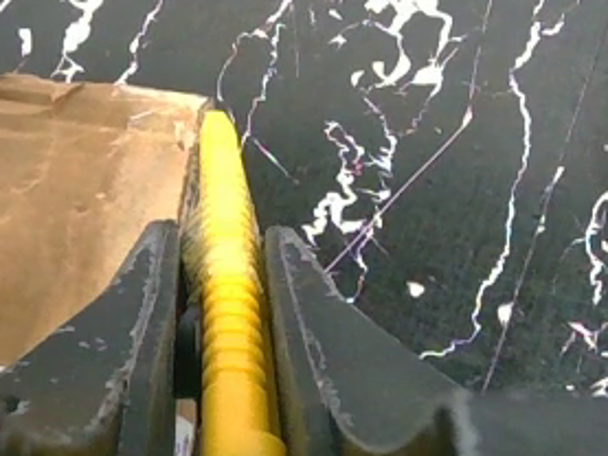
camera-to-point at (143, 384) distance: 8.3cm
the point at (541, 86) depth (from camera): 29.0cm
distance camera to the point at (209, 180): 15.3cm
